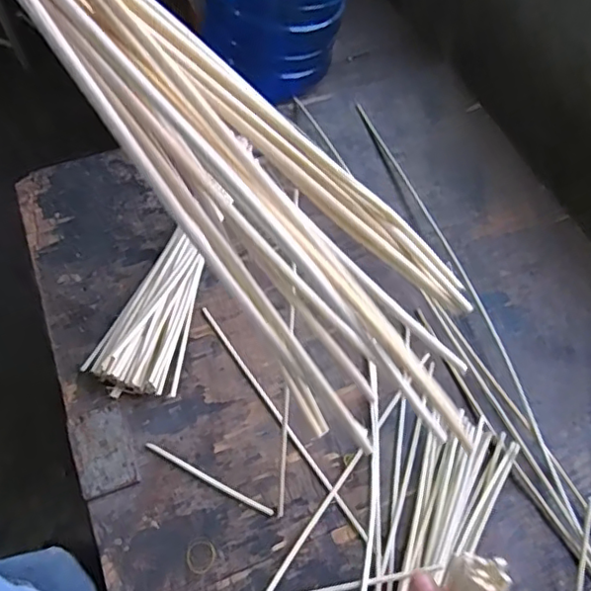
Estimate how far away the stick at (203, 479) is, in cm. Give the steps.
Edge pixels: (145, 445), (274, 515)
True size ≈ 20.3 cm
Apparent size = sqrt((274 - 145)^2 + (515 - 445)^2) = 147 px
Focal length ≈ 580 px
Distance = focal length * true size / apparent size = 580 * 20.3 / 147 = 80.1 cm
